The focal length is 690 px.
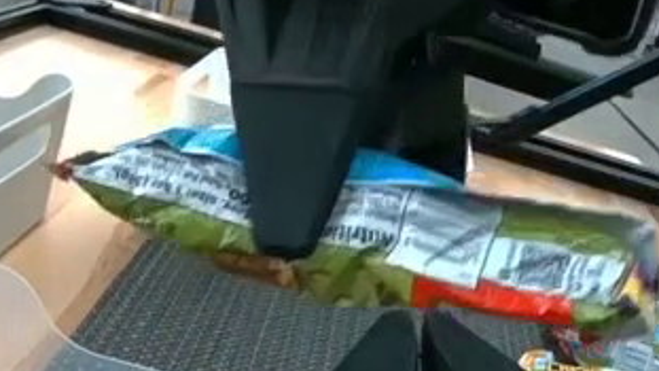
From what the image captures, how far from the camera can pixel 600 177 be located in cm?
76.2

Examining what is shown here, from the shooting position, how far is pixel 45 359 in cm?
30.0

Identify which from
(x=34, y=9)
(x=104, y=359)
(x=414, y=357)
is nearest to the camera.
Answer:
(x=414, y=357)

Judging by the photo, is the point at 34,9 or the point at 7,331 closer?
the point at 7,331

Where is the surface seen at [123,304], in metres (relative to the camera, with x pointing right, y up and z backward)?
(-0.109, -0.063, -0.365)

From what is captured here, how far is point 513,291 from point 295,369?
0.25m

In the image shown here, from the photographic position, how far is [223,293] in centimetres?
39.6

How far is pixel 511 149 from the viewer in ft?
2.55

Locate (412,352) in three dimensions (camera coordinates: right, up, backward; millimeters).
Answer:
(11, -22, -87)

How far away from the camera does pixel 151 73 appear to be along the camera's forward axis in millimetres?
696

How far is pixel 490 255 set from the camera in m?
0.13

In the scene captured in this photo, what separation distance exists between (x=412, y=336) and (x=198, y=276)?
32.5cm

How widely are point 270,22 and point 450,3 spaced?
0.04 metres

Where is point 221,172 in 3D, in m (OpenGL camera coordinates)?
(-0.022, 0.002, -0.142)

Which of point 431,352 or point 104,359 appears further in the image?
point 104,359

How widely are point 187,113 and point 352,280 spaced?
0.33 meters

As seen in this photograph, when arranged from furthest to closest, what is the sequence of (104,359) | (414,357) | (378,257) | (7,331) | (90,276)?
(90,276)
(104,359)
(7,331)
(378,257)
(414,357)

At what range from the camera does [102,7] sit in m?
0.79

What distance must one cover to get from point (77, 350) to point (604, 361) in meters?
0.28

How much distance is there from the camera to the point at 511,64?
3.322 feet

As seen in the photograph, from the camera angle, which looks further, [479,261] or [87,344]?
[87,344]

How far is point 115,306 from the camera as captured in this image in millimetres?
362

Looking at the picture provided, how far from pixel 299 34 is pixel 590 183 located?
2.291 ft
